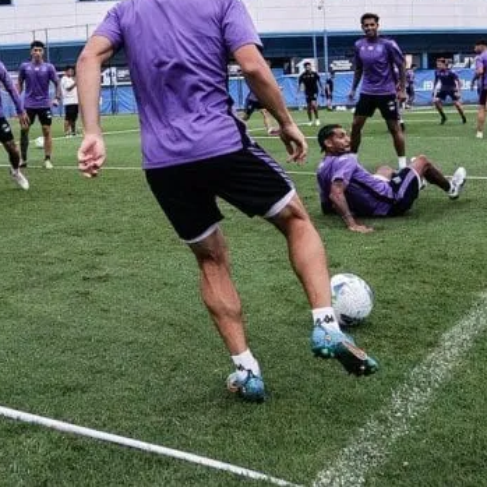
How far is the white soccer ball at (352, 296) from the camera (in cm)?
444.9
